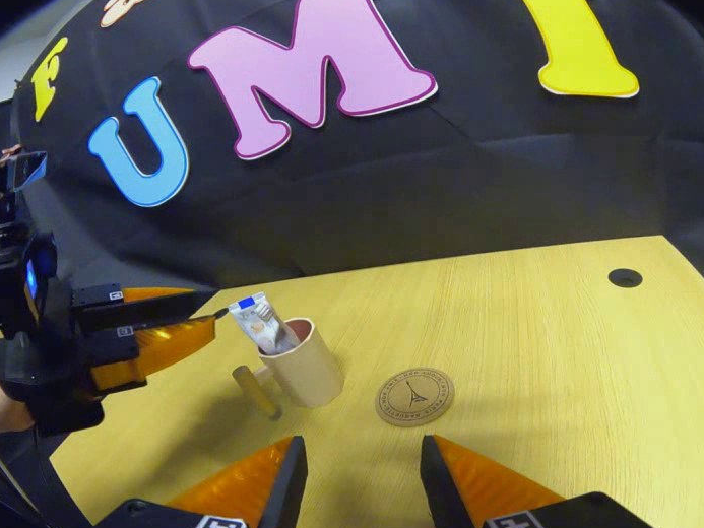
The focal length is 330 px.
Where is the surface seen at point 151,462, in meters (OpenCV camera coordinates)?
(-0.296, 0.313, 0.324)

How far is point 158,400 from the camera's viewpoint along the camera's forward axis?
19.00 inches

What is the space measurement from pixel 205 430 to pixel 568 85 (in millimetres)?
752

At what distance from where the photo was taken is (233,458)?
0.303m

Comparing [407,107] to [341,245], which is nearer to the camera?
[407,107]

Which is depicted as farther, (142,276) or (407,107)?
(142,276)

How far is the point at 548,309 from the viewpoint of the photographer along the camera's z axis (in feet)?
1.188

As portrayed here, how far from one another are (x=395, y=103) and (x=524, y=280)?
0.353 meters

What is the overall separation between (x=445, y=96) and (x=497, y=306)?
34.4 centimetres

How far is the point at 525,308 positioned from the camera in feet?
1.254

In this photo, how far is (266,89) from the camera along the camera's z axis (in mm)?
459

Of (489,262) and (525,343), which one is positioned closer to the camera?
(525,343)

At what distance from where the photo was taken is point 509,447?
8.37 inches

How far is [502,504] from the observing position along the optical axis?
71 mm

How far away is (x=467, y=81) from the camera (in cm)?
37.8

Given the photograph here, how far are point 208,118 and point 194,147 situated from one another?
0.263 ft

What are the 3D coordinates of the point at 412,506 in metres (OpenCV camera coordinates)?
(0.049, 0.217, 0.191)
